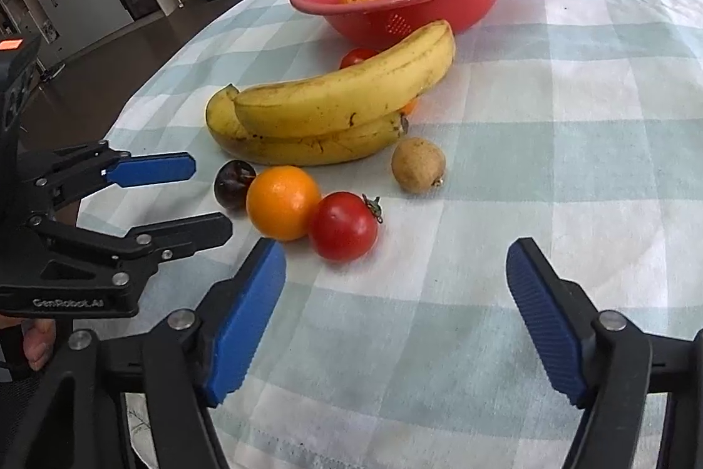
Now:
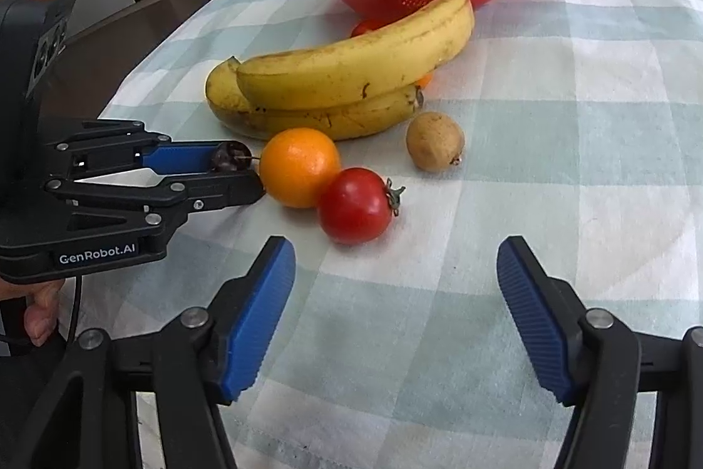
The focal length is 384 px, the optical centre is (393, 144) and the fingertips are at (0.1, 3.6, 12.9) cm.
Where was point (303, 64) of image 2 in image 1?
[295, 97]
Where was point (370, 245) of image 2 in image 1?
[359, 262]
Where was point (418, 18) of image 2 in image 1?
[400, 51]
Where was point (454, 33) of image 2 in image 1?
[434, 63]
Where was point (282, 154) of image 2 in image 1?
[267, 191]
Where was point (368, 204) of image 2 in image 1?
[355, 224]
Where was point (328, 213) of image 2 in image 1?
[319, 234]
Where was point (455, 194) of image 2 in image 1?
[437, 213]
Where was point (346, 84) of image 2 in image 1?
[334, 114]
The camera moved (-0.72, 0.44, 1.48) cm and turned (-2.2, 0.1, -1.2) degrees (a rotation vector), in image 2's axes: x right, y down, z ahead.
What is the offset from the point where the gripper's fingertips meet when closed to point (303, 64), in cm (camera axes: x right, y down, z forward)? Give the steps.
In image 1: (295, 97)
Lens distortion: small
With the camera's turn undone = (295, 97) rotated by (2.2, -0.1, 1.2) degrees = (295, 80)
Disparity in y = 80 - 64 = 16 px
Pixels from centre = 80 - 144 = -64 px
Depth = (focal length * move down - pixels from centre * move ahead) / disparity = (384 * 0.44 - (-64) * 1.48) / 16 = (168.96 - (-94.72)) / 16 = 263.68 / 16 = 16.5 cm
Right of the camera = (x - centre x) * depth / focal length = (303 - 393) * 16.5 / 384 = -3.9 cm
Down from the camera = (y - centre y) * depth / focal length = (64 - 144) * 16.5 / 384 = -3.4 cm
From the fingertips = (right, down, depth) - fingertips = (-3.9, -3.4, 16.5) - (0.1, 3.6, 12.9) = (-4.0, -7.0, 3.6) cm
Is that point where the fingertips would close? no
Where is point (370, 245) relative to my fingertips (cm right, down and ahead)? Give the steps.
In image 1: (359, 262)
Lens distortion: too large to triangulate
Estimated depth ~ 15.9 cm
Right of the camera = (x - centre x) * depth / focal length = (370 - 393) * 15.9 / 384 = -1.0 cm
Down from the camera = (y - centre y) * depth / focal length = (245 - 144) * 15.9 / 384 = 4.2 cm
From the fingertips = (right, down, depth) - fingertips = (-1.0, 4.2, 15.9) - (0.1, 3.6, 12.9) = (-1.1, 0.6, 3.0) cm
Is that point where the fingertips would close? no
